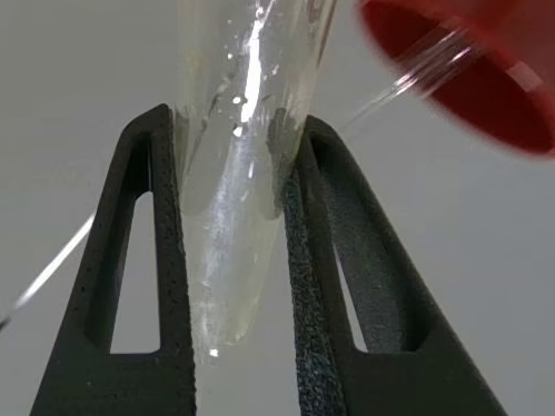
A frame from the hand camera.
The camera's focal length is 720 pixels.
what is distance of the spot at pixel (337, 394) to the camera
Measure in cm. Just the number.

8.1

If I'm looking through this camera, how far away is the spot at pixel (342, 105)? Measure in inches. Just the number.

16.9

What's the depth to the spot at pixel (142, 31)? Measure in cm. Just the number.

39.7

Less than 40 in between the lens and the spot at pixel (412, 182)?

Yes.

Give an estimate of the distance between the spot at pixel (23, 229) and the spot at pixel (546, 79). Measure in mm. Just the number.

299

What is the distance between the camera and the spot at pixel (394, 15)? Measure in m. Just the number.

0.263

